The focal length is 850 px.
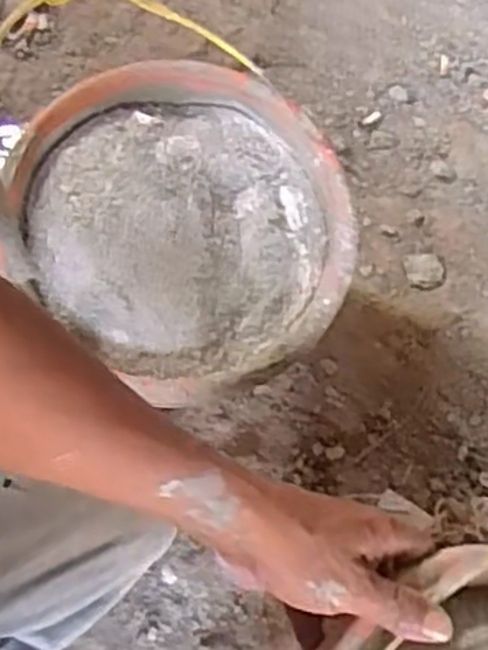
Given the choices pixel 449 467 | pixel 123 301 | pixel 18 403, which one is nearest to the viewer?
pixel 18 403

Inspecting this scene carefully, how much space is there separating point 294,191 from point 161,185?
10.7cm

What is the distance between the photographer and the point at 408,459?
30.01 inches

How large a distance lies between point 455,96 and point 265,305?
1.340 feet

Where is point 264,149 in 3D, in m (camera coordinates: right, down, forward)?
(0.017, -0.147, 0.694)

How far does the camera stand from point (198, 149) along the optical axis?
677 mm

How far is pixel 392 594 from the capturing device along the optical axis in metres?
0.49

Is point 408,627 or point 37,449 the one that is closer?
point 37,449

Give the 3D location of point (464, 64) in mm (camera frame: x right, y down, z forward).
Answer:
(247, -290, 914)

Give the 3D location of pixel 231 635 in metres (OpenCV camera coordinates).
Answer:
(-0.009, 0.238, 0.708)

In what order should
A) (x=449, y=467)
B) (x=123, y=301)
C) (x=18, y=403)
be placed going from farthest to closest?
(x=449, y=467)
(x=123, y=301)
(x=18, y=403)

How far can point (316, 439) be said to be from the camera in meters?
0.78

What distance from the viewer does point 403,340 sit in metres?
0.79

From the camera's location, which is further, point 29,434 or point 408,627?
point 408,627

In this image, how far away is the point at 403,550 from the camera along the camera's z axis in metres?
0.52

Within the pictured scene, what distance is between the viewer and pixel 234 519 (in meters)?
0.48

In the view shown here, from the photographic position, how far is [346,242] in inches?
24.85

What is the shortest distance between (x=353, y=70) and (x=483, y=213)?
9.23 inches

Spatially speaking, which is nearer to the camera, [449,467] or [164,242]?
[164,242]

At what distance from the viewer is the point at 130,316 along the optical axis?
63.6 cm

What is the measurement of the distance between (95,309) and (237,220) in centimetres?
13.2

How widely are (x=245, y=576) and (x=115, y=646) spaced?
0.852ft

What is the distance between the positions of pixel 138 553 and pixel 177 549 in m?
0.09
